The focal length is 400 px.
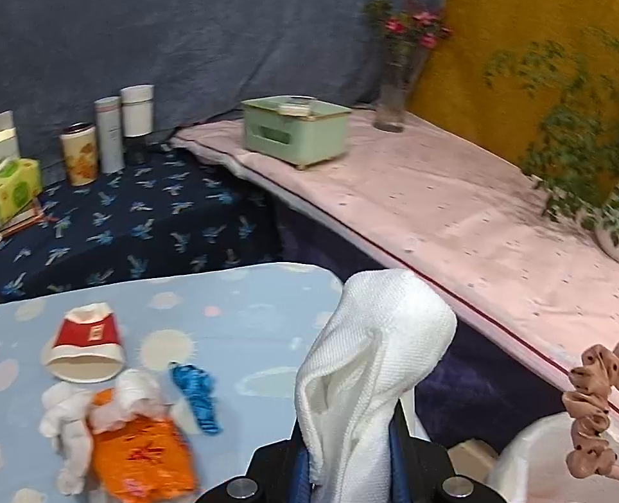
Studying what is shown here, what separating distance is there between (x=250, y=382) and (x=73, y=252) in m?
0.447

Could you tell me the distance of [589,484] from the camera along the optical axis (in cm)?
32.9

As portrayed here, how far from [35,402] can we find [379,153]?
0.833 metres

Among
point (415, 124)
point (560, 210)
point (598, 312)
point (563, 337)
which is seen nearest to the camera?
point (563, 337)

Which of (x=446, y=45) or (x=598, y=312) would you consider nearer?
(x=598, y=312)

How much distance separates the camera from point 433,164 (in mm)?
908

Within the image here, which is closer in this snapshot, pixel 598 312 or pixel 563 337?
pixel 563 337

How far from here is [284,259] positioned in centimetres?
98.8

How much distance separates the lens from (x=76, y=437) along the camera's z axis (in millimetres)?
254

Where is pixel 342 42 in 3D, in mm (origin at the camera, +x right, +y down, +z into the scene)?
(86, -653, 1101)

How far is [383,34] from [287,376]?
102.0 cm

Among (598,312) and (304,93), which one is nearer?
(598,312)

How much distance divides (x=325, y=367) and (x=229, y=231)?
76.8 centimetres

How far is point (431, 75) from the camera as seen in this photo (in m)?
1.123

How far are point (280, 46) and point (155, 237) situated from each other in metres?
0.670

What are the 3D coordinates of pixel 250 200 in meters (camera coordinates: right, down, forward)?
(-0.129, -0.111, 0.847)

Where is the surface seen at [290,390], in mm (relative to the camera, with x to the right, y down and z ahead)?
(-20, 136, 372)

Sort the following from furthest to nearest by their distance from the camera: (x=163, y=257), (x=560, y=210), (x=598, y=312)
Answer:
1. (x=163, y=257)
2. (x=560, y=210)
3. (x=598, y=312)

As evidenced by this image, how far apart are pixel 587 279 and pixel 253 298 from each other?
53.2 cm

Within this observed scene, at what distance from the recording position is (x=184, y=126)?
1021 mm

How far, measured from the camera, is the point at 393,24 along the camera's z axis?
933mm

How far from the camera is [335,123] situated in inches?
29.64

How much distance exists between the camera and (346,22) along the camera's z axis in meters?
1.060
